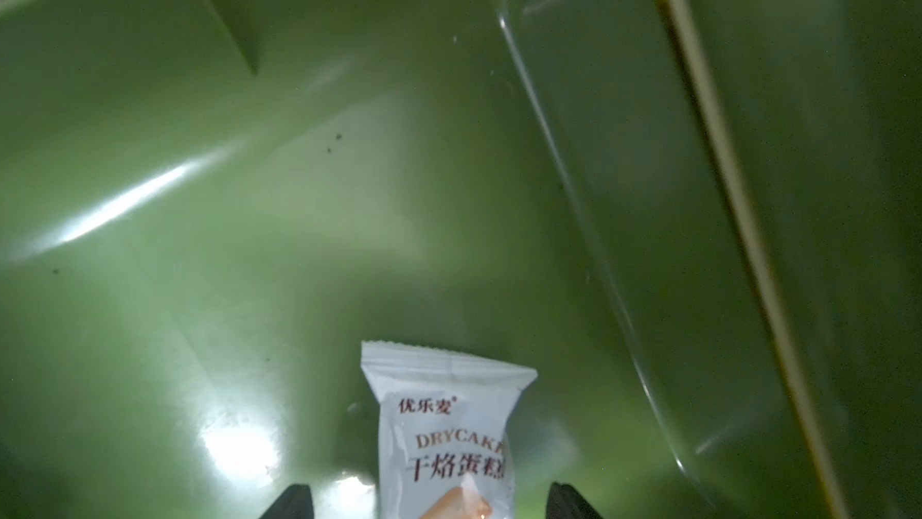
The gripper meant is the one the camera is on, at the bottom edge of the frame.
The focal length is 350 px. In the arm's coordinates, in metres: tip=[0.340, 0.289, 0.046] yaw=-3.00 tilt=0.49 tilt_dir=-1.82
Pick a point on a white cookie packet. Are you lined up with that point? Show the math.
White cookie packet: pixel (445, 470)
Spot straight below the gripper: (427, 493)
Offset right in the image: about 0.005 m
Offset up in the image: about 0.006 m
Image right, in the arm's axes = (cos(yaw), sin(yaw)) = (cos(-3.00), sin(-3.00)) = (-0.990, -0.141)
Image up, in the arm's axes = (-sin(yaw), cos(yaw)) = (0.141, -0.990)
Move = offset right * image right + offset up * image up = 0.005 * (-0.990, -0.141) + 0.006 * (0.141, -0.990) = (-0.004, -0.007) m
Target = tip + move = (0.340, 0.289) + (-0.004, -0.007) = (0.336, 0.282) m
Distance to move = sqrt((-0.004)^2 + (-0.007)^2) = 0.008 m
Lined up (within 0.02 m)? 0.008 < 0.02, so yes
